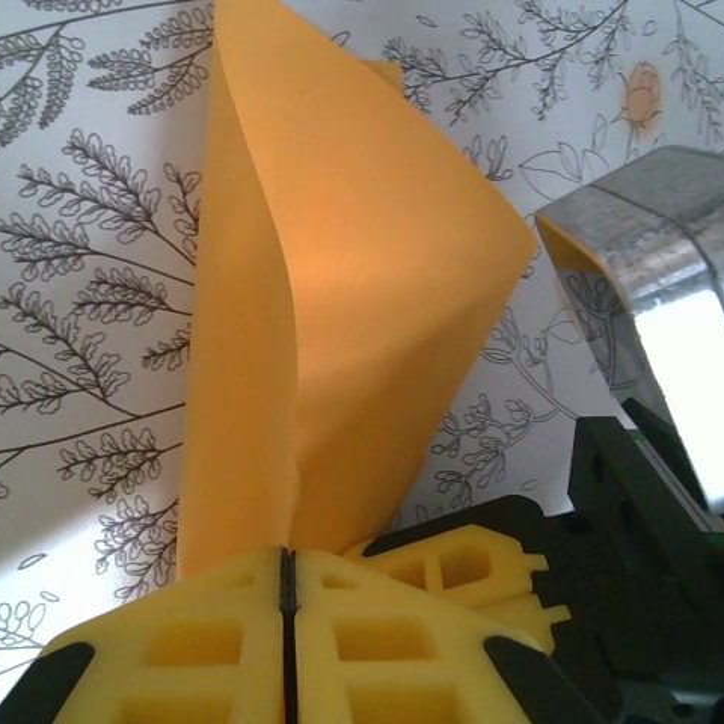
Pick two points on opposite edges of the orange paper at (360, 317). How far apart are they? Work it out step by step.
Actual span ≈ 10.1 cm
Edge pixels: (344, 549), (378, 73)
Span in pixels = √((378 − 344)² + (549 − 73)²) = 477 px
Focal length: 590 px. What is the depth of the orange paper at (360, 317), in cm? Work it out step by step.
Depth = focal length × actual span / span in pixels = 590 × 10.1 / 477 = 12.5 cm
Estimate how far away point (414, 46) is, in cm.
13.8
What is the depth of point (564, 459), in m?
0.177
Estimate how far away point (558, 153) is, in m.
0.165
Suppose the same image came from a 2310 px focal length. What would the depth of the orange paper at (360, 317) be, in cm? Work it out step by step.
Depth = focal length × actual span / span in pixels = 2310 × 10.1 / 477 = 48.9 cm
